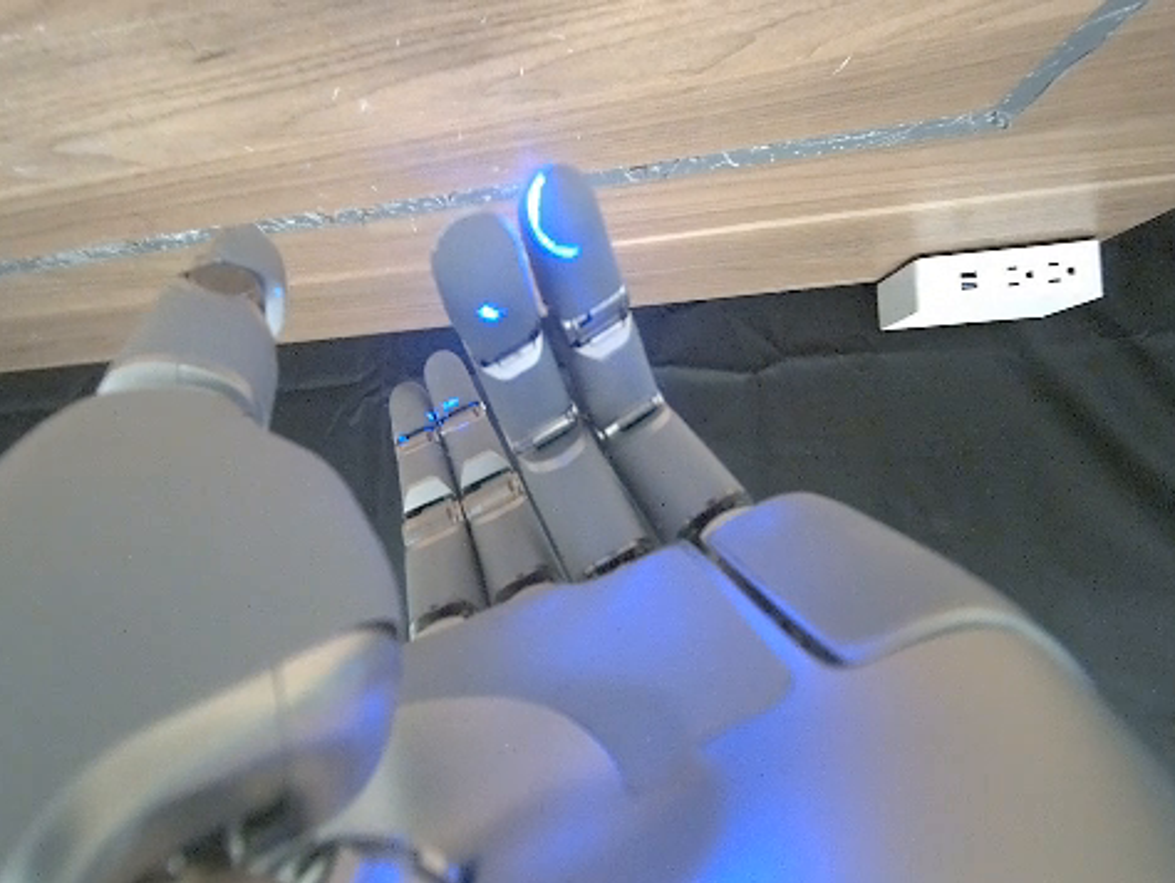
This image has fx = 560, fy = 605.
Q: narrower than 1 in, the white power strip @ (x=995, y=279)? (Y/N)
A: N
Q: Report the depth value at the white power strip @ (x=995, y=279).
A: Roughly 18.0 in from the viewpoint.
